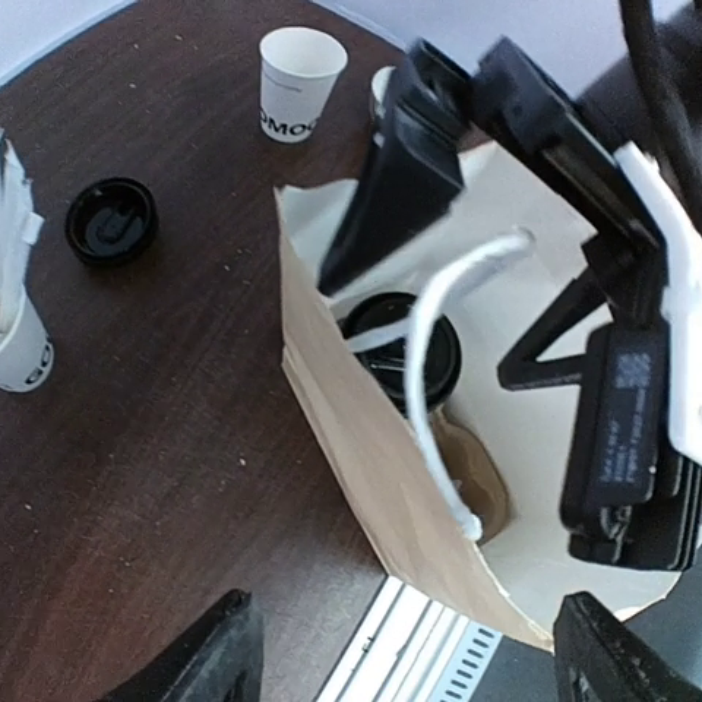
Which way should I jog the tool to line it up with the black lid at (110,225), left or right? left
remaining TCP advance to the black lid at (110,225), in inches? 13.6 inches
